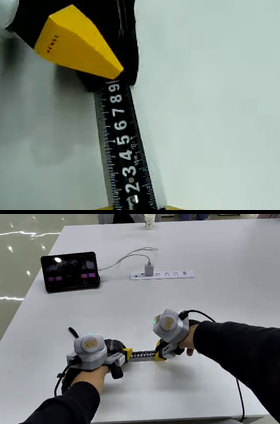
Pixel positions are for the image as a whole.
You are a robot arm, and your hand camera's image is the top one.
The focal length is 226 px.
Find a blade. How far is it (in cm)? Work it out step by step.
Position in the image: (125, 145)
Opposite edges: (107, 157), (143, 150)
Span in the image = √((143 - 107)² + (157 - 150)²) = 37 px
Real span ≈ 2.0 cm
Depth = focal length × real span / span in the image = 226 × 2.0 / 37 = 12.2 cm
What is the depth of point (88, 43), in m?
0.113
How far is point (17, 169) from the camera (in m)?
0.140
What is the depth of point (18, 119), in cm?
16.1
